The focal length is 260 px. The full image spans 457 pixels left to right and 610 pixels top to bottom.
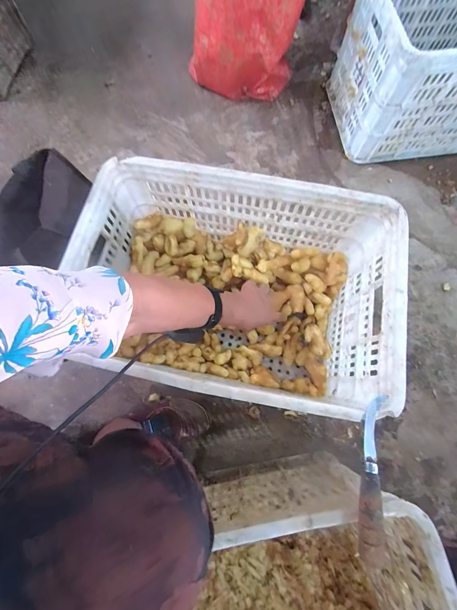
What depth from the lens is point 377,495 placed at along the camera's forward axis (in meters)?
0.303

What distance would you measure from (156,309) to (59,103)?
3.117ft

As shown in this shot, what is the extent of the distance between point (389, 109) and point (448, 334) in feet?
1.856

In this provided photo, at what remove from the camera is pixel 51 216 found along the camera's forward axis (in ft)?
1.360

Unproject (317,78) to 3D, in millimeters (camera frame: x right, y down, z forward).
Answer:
(295, -752, 872)

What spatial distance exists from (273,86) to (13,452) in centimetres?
105.7

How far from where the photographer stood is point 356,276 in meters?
0.541

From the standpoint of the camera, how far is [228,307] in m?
0.460

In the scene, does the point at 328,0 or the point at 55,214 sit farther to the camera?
the point at 328,0

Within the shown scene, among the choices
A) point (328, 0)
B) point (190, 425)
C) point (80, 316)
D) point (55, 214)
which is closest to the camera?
point (80, 316)

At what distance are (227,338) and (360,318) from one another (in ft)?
1.009

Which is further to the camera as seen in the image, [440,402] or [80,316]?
[440,402]

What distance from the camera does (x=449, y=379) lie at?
0.626 m

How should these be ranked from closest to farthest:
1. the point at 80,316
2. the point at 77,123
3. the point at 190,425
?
the point at 80,316, the point at 190,425, the point at 77,123

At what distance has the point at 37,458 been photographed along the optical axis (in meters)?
0.238

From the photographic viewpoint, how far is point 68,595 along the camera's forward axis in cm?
16.2

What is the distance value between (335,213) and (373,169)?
447 mm

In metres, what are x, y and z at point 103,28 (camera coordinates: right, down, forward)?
(-0.547, -1.208, 1.148)

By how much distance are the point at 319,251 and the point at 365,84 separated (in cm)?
46.5

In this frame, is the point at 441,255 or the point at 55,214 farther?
the point at 441,255

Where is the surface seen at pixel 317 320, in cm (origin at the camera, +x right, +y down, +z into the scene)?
(21.6, 3.7, 63.6)

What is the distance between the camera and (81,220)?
42.1 cm

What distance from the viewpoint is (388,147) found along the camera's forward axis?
0.743m
